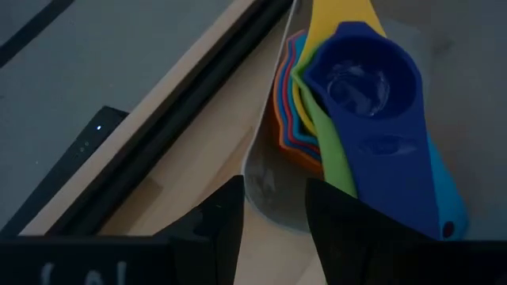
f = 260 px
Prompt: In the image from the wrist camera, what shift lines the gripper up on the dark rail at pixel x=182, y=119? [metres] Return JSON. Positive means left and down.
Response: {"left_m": 0.065, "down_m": -0.008}

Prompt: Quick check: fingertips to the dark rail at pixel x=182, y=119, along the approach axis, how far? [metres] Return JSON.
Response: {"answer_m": 0.091}

